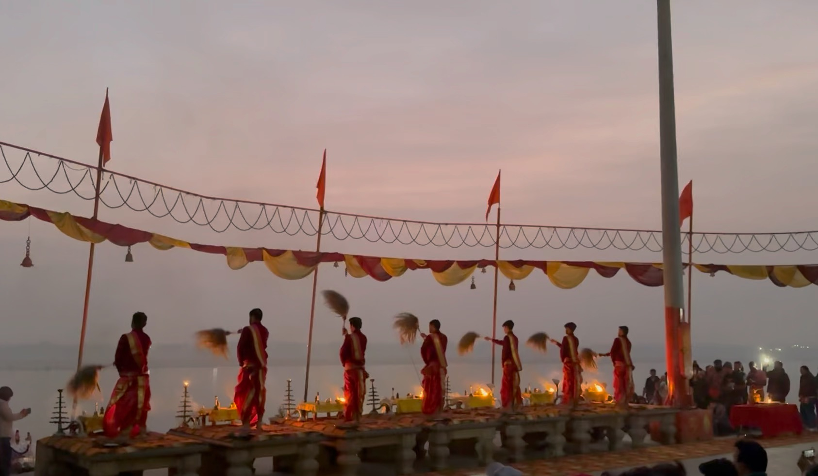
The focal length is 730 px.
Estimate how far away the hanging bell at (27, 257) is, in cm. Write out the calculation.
Endpoints: (30, 236), (22, 266)
Real span ~ 32.7 cm
Span in the image = sqrt((30 - 22)**2 + (266 - 236)**2) = 31 px
Distance = focal length * real span / span in the image = 730 * 32.7 / 31 = 770.0 cm
